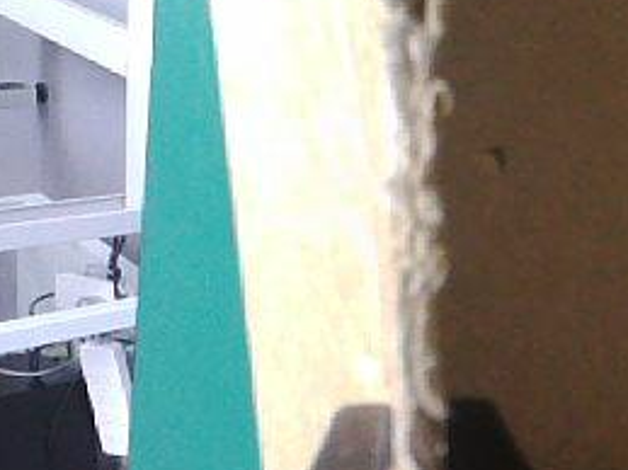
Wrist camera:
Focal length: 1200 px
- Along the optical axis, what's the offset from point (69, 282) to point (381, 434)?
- roughly -2.93 m
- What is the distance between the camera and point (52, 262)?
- roughly 3.26 m
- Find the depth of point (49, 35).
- roughly 3.10 m
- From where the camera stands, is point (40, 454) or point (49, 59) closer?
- point (40, 454)
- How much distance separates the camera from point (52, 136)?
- roughly 3.57 m
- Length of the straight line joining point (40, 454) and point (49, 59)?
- roughly 1.21 m
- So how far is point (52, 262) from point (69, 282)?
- roughly 0.24 m
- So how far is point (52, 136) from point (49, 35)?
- roughly 0.53 m
